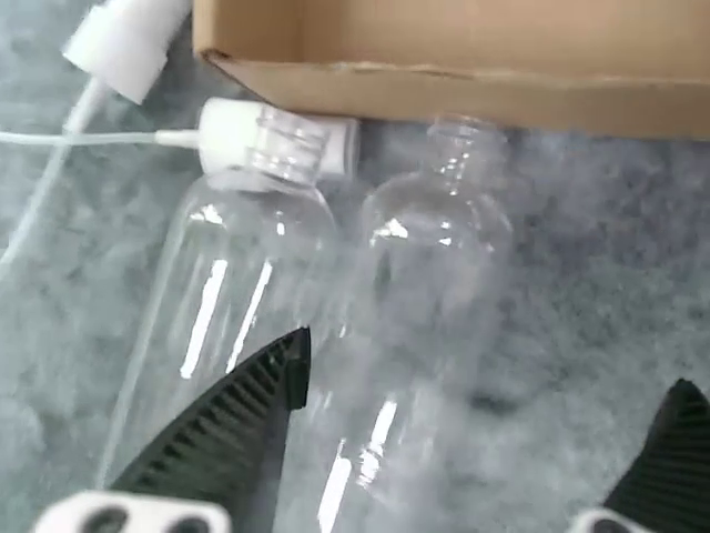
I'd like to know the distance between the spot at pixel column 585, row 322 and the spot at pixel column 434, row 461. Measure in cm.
Going straight from the spot at pixel column 585, row 322 to the spot at pixel column 434, row 461 covers 6.0 cm.

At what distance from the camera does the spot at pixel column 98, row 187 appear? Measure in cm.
Relative to the camera, the spot at pixel column 98, row 187 sits at a depth of 16.0 cm.

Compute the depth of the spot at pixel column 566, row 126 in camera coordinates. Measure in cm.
Seen from the camera, the spot at pixel column 566, row 126 lies at a depth of 13.3 cm.

